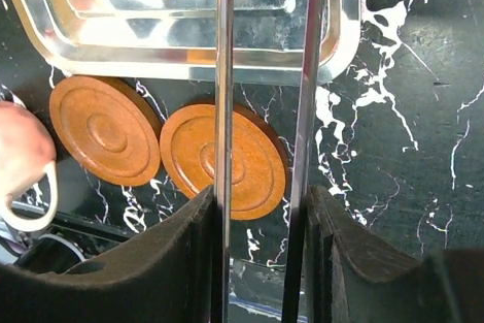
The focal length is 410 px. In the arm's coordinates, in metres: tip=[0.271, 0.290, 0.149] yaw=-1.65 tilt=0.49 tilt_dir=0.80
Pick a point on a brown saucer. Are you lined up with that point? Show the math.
Brown saucer: at (106, 125)
Spot straight below the gripper: (344, 72)
Gap right in the image ≈ -0.199 m
Gap up in the image ≈ -0.079 m
Image right, in the arm's axes = (cos(yaw), sin(yaw)) = (cos(-1.65), sin(-1.65)) = (-0.079, -0.997)
Image up, in the arm's axes = (-sin(yaw), cos(yaw)) = (0.997, -0.079)
Move = gap right × image right + gap up × image up = -0.199 × (-0.079, -0.997) + (-0.079) × (0.997, -0.079) = (-0.063, 0.205) m
Goal = tip + move = (0.271, 0.290) + (-0.063, 0.205) = (0.208, 0.495) m
Length of the move = √((-0.063)² + 0.205²) = 0.214 m
Lined up (within 0.02 m)? 0.214 ≥ 0.02, so no
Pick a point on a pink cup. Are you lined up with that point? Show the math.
Pink cup: at (3, 146)
Spot straight below the gripper: (344, 72)
Gap right in the image ≈ -0.277 m
Gap up in the image ≈ -0.094 m
Image right, in the arm's axes = (cos(yaw), sin(yaw)) = (cos(-1.65), sin(-1.65)) = (-0.079, -0.997)
Image up, in the arm's axes = (-sin(yaw), cos(yaw)) = (0.997, -0.079)
Move = gap right × image right + gap up × image up = -0.277 × (-0.079, -0.997) + (-0.094) × (0.997, -0.079) = (-0.072, 0.284) m
Goal = tip + move = (0.271, 0.290) + (-0.072, 0.284) = (0.199, 0.574) m
Length of the move = √((-0.072)² + 0.284²) = 0.293 m
Lined up (within 0.02 m)? 0.293 ≥ 0.02, so no
